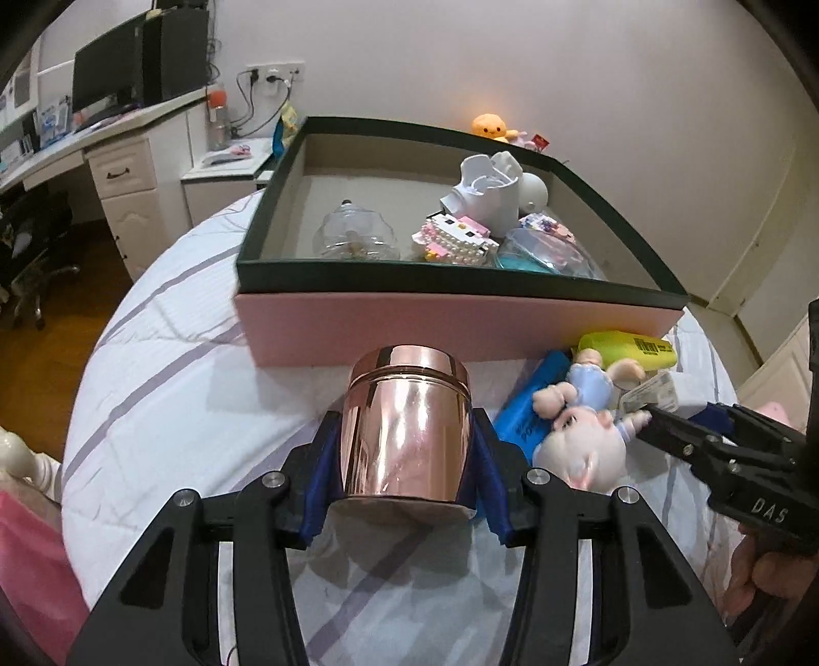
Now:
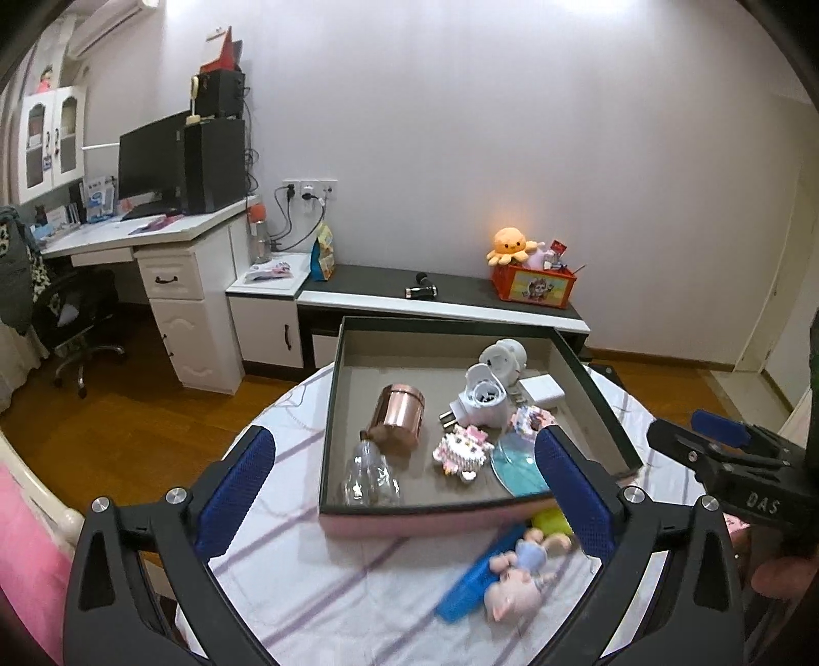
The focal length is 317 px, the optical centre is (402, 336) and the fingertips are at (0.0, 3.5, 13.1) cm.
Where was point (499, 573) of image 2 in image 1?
[553, 418]
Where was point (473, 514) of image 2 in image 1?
[490, 313]
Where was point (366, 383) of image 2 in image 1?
[330, 188]
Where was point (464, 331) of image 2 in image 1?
[451, 143]
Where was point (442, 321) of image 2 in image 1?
[425, 129]
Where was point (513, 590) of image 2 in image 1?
[591, 443]
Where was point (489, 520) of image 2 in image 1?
[510, 340]
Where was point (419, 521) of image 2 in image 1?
[411, 311]
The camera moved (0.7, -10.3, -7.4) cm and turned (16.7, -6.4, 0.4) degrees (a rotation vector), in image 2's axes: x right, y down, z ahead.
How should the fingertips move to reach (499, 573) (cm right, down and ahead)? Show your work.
Same point in image 1: (553, 418)
Lens distortion: too large to triangulate
Depth ≈ 17.4 cm
Right of the camera ≈ 7.1 cm
Down from the camera ≈ 17.2 cm
From the fingertips = (right, down, depth) − fingertips = (7.1, 17.2, 17.4) − (0.0, 3.5, 13.1) = (7.1, 13.7, 4.3) cm
Would closing now pinch that exact spot? no
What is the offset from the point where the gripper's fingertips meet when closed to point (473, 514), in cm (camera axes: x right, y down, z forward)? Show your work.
Same point in image 1: (490, 313)
Lens distortion: too large to triangulate
Depth ≈ 19.5 cm
Right of the camera ≈ 5.1 cm
Down from the camera ≈ 12.6 cm
From the fingertips = (right, down, depth) − fingertips = (5.1, 12.6, 19.5) − (0.0, 3.5, 13.1) = (5.1, 9.1, 6.4) cm
Would closing now pinch that exact spot? no
